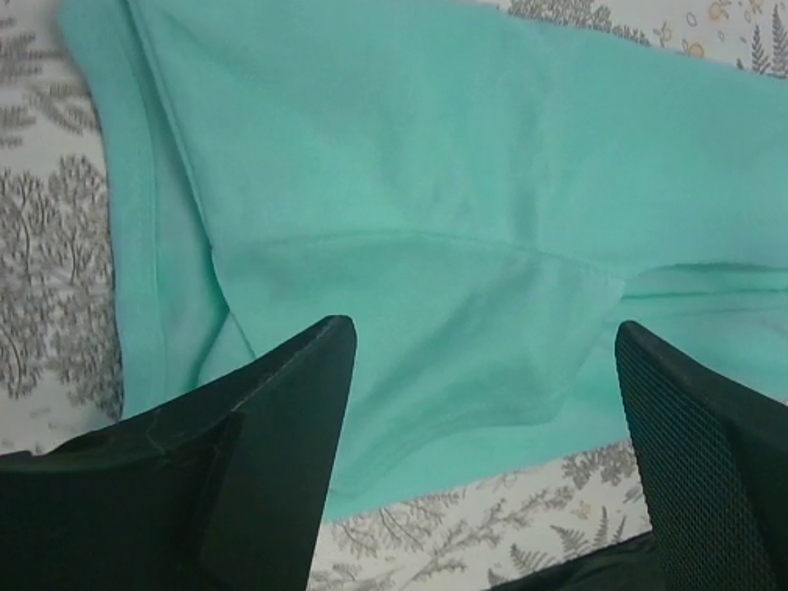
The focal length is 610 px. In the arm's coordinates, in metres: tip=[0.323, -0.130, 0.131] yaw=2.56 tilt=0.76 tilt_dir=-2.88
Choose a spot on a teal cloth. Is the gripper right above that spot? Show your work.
Teal cloth: pixel (472, 180)
Where the gripper would land: (326, 221)
Offset right in the image ≈ 0.061 m
Offset up in the image ≈ 0.010 m
Image right, in the arm's axes = (cos(yaw), sin(yaw)) = (cos(2.56), sin(2.56)) = (-0.836, 0.549)
Image up, in the arm's axes = (-sin(yaw), cos(yaw)) = (-0.549, -0.836)
Move = offset right · image right + offset up · image up = 0.061 · (-0.836, 0.549) + 0.010 · (-0.549, -0.836) = (-0.056, 0.025) m
Target = tip + move = (0.323, -0.130) + (-0.056, 0.025) = (0.267, -0.105) m
Distance to move = √((-0.056)² + 0.025²) = 0.061 m
Lined up (within 0.02 m)? 0.061 ≥ 0.02, so no
